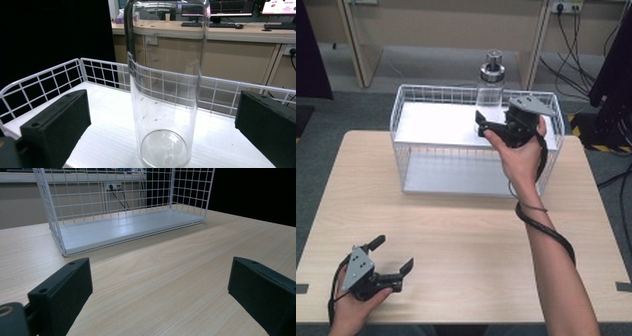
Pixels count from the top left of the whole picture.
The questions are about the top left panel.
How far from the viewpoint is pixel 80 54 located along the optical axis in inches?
56.40

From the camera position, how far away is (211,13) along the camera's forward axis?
5.122 feet

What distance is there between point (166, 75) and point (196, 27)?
3.8cm

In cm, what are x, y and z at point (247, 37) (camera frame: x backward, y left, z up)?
(-119.4, -79.1, 36.8)

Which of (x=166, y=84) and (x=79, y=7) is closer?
(x=166, y=84)

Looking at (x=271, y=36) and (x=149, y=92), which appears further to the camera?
(x=271, y=36)

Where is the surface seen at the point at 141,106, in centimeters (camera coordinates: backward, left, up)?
(-12.6, 0.5, -1.8)

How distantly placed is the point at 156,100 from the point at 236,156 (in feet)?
0.366

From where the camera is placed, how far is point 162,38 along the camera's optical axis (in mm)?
100

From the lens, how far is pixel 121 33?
1690mm

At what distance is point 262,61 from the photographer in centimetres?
123.6

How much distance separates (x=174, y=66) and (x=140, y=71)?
0.026 meters

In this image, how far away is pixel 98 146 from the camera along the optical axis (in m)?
0.174

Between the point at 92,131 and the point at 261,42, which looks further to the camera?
the point at 261,42

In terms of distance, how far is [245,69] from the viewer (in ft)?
4.306

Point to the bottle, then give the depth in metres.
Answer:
[164,87], 0.114 metres

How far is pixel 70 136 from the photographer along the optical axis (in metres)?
0.072

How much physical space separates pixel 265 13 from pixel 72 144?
72.59 inches
